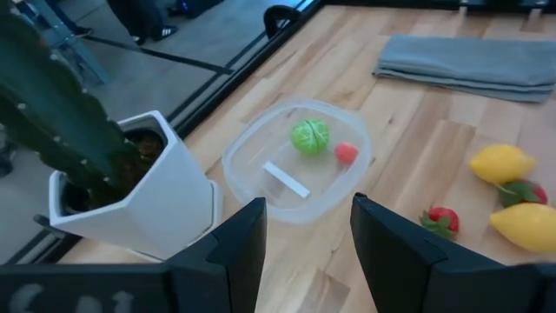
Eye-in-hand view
Question: Stitching this image onto the left end of a panorama, would the white pot at (167,214) sit nearer the stitch line than the far edge?
a) yes
b) no
Answer: b) no

Question: If the camera had to face away from the white pot at (167,214), which way would it rotate, right or left?
a) left
b) right
Answer: b) right

